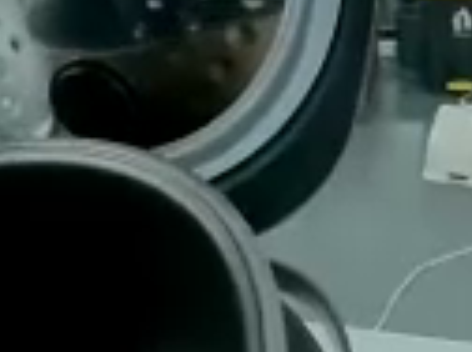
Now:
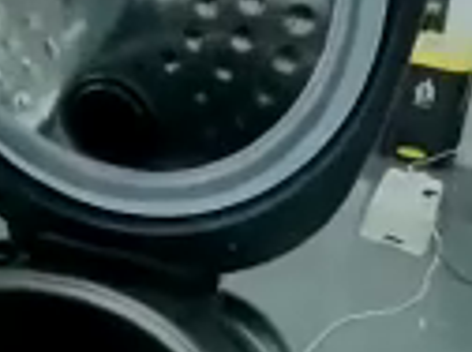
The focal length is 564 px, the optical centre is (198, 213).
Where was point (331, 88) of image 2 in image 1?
[306, 14]
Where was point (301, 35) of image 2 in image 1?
out of view
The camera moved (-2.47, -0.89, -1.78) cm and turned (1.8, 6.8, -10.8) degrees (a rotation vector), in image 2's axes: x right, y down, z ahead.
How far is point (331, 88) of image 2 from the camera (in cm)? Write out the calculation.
Match in image 1: (306, 14)
Lens distortion: too large to triangulate
Depth ≈ 21.7 cm
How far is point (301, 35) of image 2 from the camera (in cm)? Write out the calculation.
Match in image 1: out of view, so can't triangulate
Depth ≈ 21.5 cm
